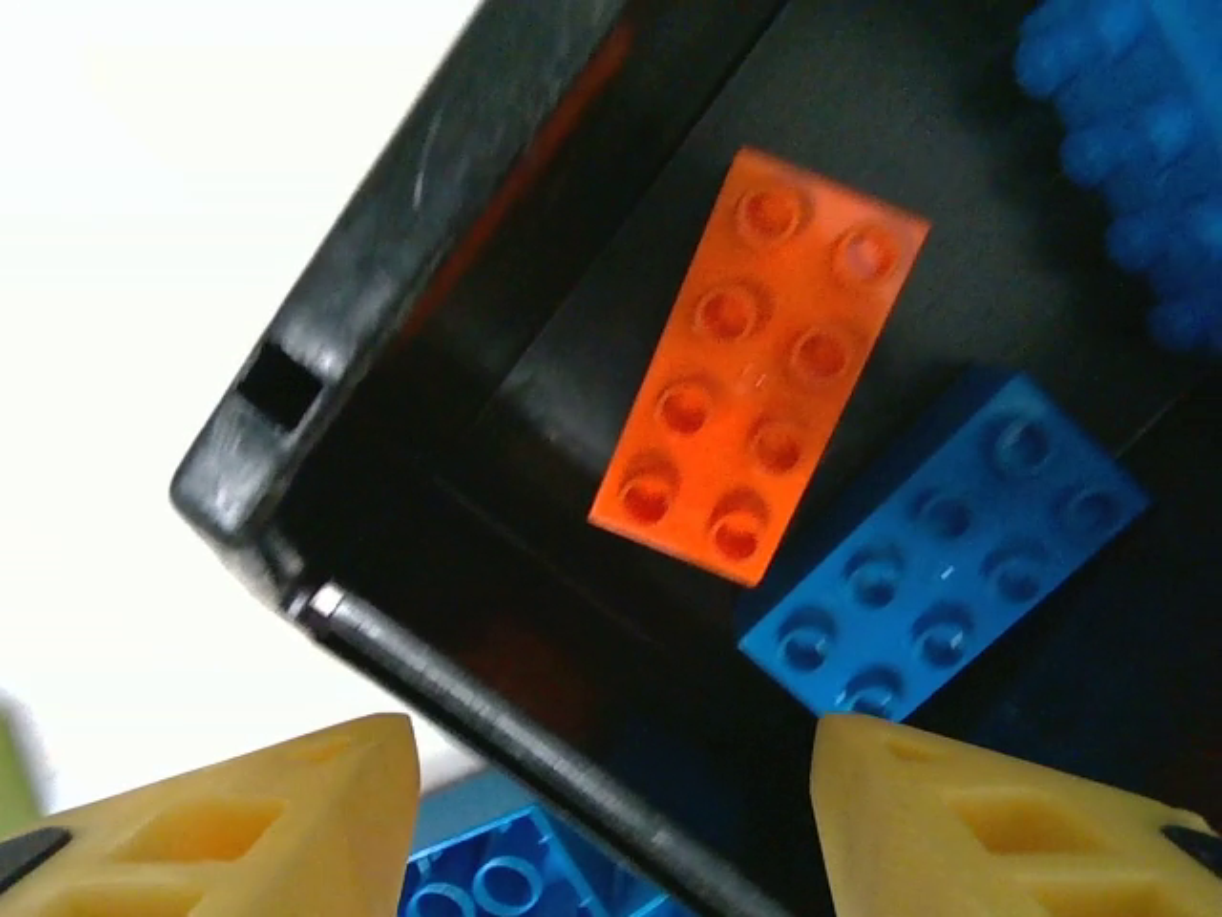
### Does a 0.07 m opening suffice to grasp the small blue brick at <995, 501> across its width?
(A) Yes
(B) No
A

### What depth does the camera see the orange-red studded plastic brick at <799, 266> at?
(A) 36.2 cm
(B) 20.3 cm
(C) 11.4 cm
C

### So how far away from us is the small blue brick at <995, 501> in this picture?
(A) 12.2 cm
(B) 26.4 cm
A

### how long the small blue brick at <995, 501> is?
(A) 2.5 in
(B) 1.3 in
A

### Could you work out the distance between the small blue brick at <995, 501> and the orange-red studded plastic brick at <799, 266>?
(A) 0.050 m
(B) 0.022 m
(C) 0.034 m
A

